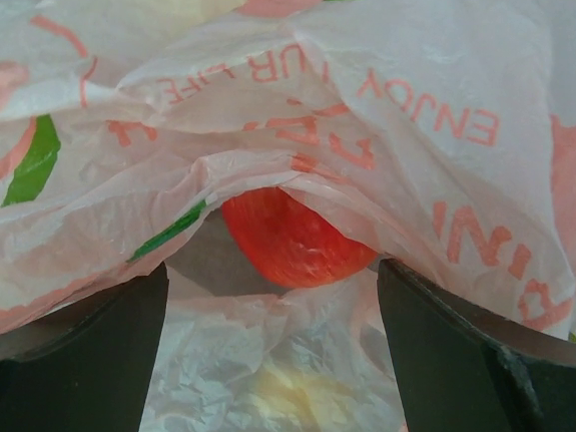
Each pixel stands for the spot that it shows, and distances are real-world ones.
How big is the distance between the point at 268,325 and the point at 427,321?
0.099 metres

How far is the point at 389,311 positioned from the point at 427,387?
1.39 inches

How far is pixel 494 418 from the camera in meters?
0.072

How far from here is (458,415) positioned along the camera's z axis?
8.7cm

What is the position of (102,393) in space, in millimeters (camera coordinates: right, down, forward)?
(-41, 39, 93)

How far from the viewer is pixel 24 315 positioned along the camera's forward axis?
14.1cm

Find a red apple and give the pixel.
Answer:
[295,240]

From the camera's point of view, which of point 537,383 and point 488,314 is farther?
point 488,314

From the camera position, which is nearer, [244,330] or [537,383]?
[537,383]

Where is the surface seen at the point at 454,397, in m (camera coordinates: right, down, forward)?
(0.034, 0.037, 0.089)

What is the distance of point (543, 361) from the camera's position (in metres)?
0.062

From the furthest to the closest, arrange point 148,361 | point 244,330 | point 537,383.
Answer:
point 244,330 → point 148,361 → point 537,383

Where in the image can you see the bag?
(375,97)

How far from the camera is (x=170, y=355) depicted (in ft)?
0.606

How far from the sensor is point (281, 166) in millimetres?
150

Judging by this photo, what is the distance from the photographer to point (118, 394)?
10.2cm

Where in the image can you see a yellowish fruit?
(300,390)

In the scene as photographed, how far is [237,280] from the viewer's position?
0.680 ft

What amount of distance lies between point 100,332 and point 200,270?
0.383 feet
